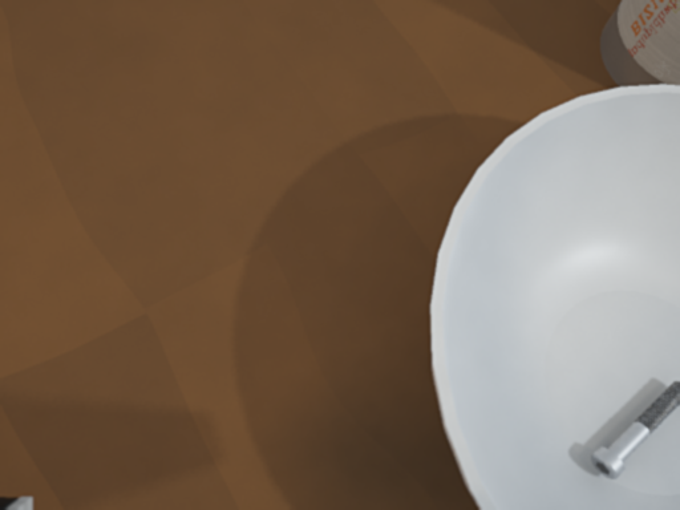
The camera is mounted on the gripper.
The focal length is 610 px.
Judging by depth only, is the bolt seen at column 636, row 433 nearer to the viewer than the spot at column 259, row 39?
Yep.
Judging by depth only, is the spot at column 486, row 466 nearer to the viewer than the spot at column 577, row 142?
Yep.
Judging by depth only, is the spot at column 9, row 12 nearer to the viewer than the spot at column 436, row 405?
Nope.
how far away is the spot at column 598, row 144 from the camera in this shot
20.5 centimeters.
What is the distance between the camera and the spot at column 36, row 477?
18.1 centimeters.
